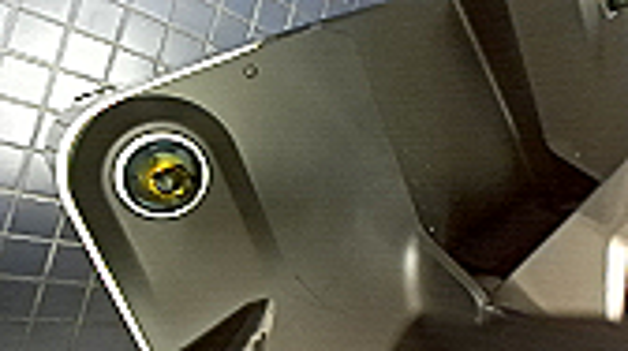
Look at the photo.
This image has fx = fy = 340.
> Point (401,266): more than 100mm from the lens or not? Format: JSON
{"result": true}
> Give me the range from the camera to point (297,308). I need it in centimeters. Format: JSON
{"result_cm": 24.7}
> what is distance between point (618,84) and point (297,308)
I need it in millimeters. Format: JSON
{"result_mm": 485}
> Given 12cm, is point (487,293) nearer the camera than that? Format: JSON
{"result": false}
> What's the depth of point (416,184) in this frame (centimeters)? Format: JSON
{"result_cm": 32.6}
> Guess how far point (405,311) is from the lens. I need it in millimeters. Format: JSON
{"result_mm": 286}
